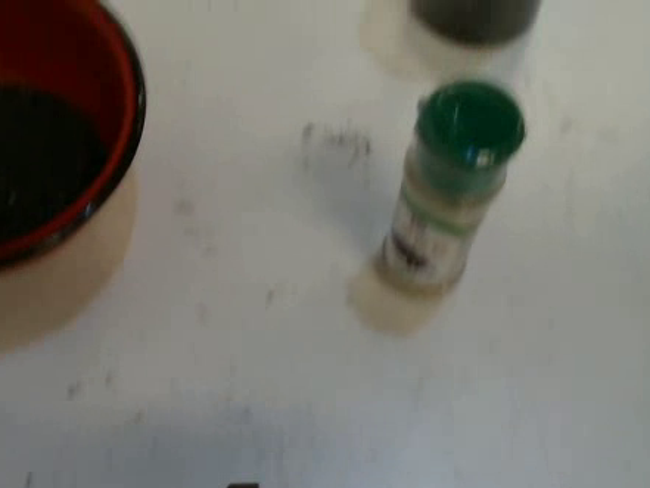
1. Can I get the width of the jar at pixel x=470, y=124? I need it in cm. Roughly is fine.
approximately 4 centimetres
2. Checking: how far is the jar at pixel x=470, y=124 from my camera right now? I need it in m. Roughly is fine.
approximately 0.32 metres
